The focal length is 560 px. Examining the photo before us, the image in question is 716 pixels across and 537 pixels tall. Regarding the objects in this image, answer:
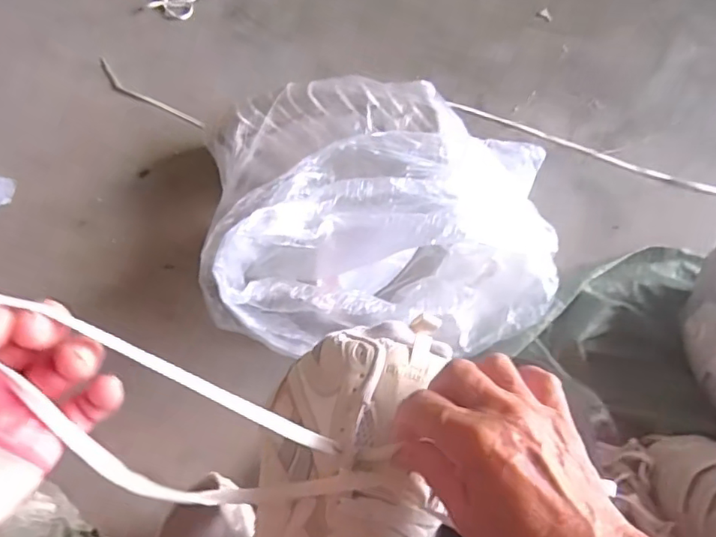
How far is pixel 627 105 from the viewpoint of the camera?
0.991 metres

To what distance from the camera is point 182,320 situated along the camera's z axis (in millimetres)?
795

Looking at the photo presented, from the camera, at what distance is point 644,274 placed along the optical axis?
2.722 ft

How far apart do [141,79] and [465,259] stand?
0.695 metres

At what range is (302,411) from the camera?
1.170ft

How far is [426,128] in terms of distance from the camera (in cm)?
80.6

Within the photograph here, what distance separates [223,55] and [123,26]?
0.658 feet

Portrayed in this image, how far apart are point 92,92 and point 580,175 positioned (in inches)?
34.10

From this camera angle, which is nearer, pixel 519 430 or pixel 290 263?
pixel 519 430

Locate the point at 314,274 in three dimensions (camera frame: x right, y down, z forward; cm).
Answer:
(-5.5, 0.8, 71.2)

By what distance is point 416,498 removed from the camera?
314mm

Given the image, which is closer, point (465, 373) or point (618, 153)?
point (465, 373)

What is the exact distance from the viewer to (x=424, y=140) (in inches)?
30.84

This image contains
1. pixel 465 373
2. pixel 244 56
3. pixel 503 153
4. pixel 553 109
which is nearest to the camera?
pixel 465 373

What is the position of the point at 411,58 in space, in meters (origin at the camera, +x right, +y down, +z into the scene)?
(0.103, -0.406, 1.078)

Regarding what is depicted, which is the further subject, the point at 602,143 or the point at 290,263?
the point at 602,143

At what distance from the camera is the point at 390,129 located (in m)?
0.795

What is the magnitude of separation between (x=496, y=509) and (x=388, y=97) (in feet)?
2.191

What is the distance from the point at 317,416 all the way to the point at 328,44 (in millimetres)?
939

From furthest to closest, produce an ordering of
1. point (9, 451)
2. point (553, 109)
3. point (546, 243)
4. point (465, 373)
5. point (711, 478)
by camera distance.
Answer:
point (553, 109) → point (546, 243) → point (711, 478) → point (465, 373) → point (9, 451)

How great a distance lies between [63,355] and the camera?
246mm

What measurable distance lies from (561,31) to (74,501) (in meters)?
1.137

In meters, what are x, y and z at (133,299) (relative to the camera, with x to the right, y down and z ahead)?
(-0.329, 0.046, 0.819)
